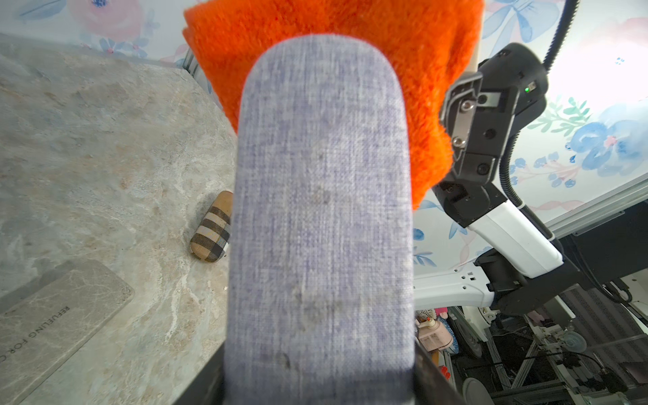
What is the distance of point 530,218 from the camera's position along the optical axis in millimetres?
314

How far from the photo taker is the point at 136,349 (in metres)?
0.28

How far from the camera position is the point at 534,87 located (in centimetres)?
20.2

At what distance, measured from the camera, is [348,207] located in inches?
2.61

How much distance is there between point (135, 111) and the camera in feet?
1.57

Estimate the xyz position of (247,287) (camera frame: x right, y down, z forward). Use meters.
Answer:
(-0.021, 0.022, 0.066)

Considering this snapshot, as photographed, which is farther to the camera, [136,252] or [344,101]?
[136,252]

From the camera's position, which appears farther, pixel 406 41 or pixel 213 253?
pixel 213 253

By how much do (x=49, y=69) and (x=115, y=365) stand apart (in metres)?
0.48

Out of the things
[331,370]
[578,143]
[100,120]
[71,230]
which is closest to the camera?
[331,370]

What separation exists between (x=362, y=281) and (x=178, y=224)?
43.0 cm

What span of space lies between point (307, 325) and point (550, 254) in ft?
1.36

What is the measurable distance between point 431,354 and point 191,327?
75.5 cm

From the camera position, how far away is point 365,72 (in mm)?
70

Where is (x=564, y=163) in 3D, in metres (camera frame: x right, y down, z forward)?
(0.588, -0.097, 0.544)

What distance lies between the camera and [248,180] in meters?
0.07

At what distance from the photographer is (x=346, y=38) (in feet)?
0.23

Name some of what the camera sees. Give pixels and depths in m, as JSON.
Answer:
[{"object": "flat grey slab", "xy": [59, 316], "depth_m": 0.232}, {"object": "desk", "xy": [106, 140], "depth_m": 0.400}]
